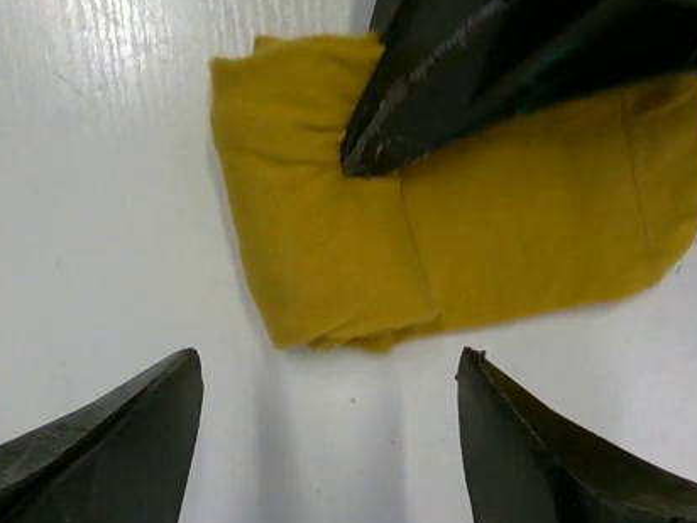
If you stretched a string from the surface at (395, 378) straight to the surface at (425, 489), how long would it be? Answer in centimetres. 3.8
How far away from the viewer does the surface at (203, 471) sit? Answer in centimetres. 20.3
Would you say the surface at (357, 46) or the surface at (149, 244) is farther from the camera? surface at (149, 244)
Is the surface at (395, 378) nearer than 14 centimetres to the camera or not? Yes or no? No.
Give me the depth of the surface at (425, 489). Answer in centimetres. 20.9
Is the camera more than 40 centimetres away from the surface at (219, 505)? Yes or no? No.
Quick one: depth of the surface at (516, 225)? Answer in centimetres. 19.7
